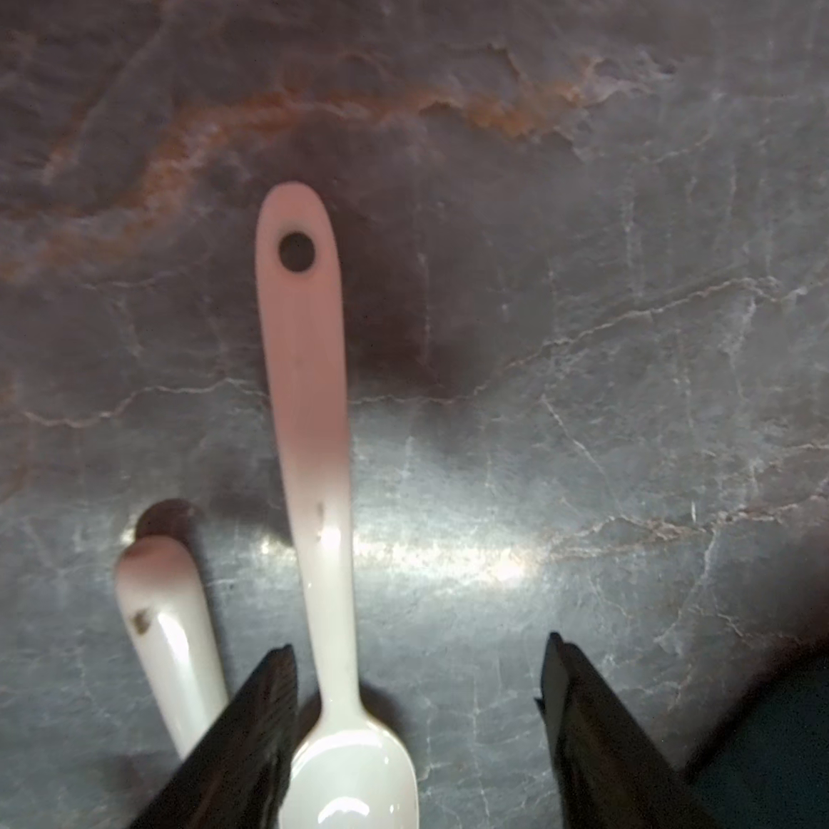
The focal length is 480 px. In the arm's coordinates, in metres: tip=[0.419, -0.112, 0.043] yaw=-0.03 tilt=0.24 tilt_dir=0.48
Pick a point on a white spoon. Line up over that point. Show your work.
White spoon: at (305, 387)
Going straight down, the gripper lands at: (399, 571)
Gap right in the image ≈ -0.019 m
Gap up in the image ≈ 0.051 m
Image right, in the arm's axes = (cos(yaw), sin(yaw)) = (cos(-0.03), sin(-0.03)) = (1.000, -0.030)
Image up, in the arm's axes = (-sin(yaw), cos(yaw)) = (0.030, 1.000)
Move = gap right · image right + gap up · image up = -0.019 · (1.000, -0.030) + 0.051 · (0.030, 1.000) = (-0.017, 0.052) m
New position = tip + move = (0.419, -0.112) + (-0.017, 0.052) = (0.402, -0.060) m
Length of the move = √((-0.017)² + 0.052²) = 0.055 m
Already lined up (within 0.02 m)? 0.055 ≥ 0.02, so no
